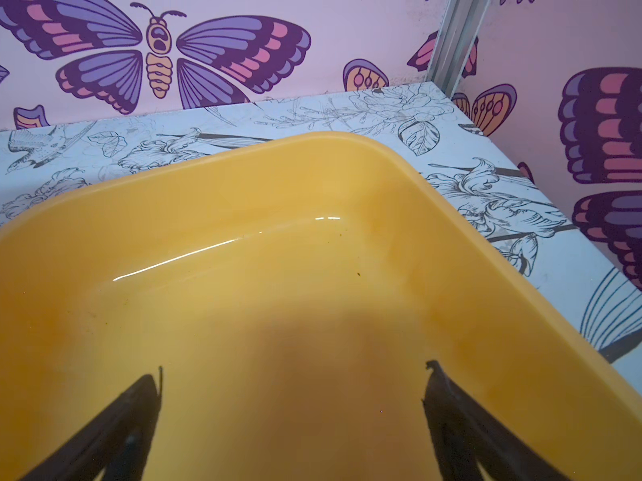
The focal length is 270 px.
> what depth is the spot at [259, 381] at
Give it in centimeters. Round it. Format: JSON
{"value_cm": 16}
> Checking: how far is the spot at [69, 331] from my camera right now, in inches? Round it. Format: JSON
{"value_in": 6}
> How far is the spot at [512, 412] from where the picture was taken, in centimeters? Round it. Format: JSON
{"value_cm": 14}
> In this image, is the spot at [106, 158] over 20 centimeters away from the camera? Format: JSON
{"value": true}
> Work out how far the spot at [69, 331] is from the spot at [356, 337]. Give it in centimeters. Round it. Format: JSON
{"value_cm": 18}
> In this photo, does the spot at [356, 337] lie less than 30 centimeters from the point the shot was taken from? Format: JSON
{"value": true}
